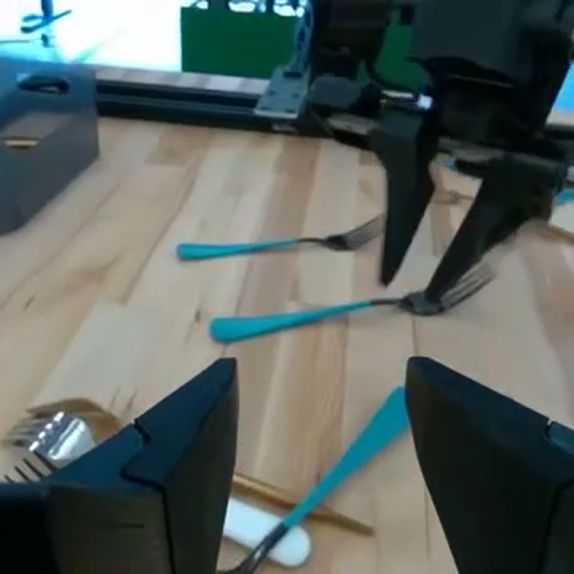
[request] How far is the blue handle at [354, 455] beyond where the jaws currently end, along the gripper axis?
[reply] 5.0 inches
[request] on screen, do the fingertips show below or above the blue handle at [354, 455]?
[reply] above
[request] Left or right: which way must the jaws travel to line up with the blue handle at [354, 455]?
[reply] right
